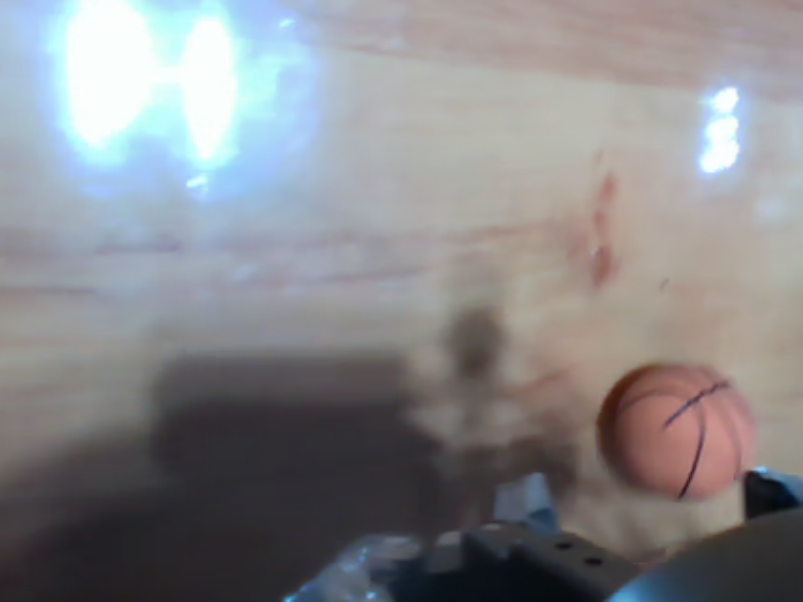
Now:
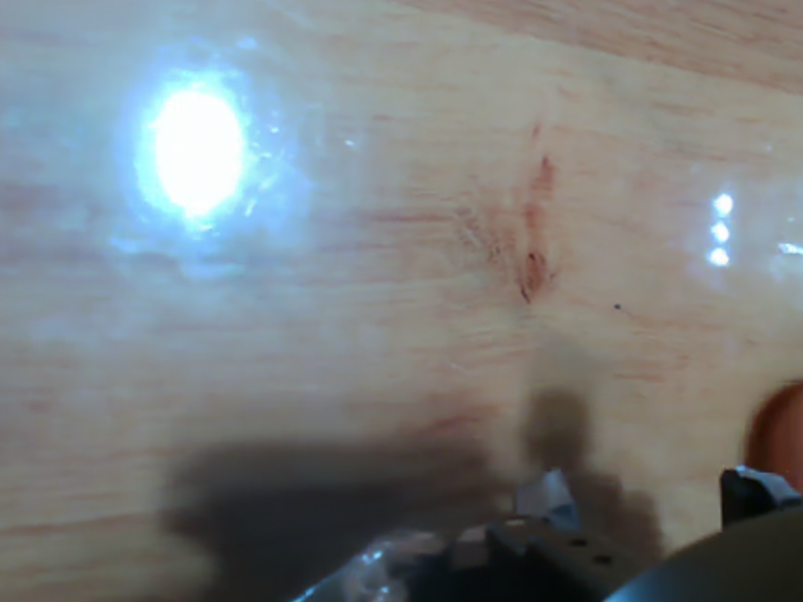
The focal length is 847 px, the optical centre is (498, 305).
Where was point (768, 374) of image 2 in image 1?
[777, 324]
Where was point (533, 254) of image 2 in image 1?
[602, 249]
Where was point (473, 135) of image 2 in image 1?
[553, 163]
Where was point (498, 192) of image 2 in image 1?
[572, 204]
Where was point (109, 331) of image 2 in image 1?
[307, 334]
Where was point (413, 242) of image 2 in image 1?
[513, 249]
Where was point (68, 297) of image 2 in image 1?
[277, 313]
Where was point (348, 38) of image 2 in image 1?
[457, 98]
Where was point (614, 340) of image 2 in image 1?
[662, 308]
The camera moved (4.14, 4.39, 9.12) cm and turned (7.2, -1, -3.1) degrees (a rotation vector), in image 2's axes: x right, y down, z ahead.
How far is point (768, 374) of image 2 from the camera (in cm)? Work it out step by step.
Same point in image 1: (777, 324)
Lens distortion: small
Corrected for the turn = (777, 324) rotated by (-7.2, 1, 3.1) degrees = (793, 448)
Disparity in y = 448 - 374 = 74 px
Pixels from centre = 448 - 305 = 143 px
Depth = (focal length × move down - pixels from centre × move ahead) / disparity = (847 × 4.39 - 143 × 9.12) / 74 = (3718.33 - 1304.16) / 74 = 2414.17 / 74 = 32.6 cm
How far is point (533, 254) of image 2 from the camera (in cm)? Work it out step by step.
Same point in image 1: (602, 249)
Lens distortion: small
Corrected for the turn = (602, 249) rotated by (-7.2, 1, 3.1) degrees = (617, 362)
Disparity in y = 362 - 254 = 108 px
Pixels from centre = 362 - 305 = 57 px
Depth = (focal length × move down - pixels from centre × move ahead) / disparity = (847 × 4.39 - 57 × 9.12) / 108 = (3718.33 - 519.84) / 108 = 3198.49 / 108 = 29.6 cm
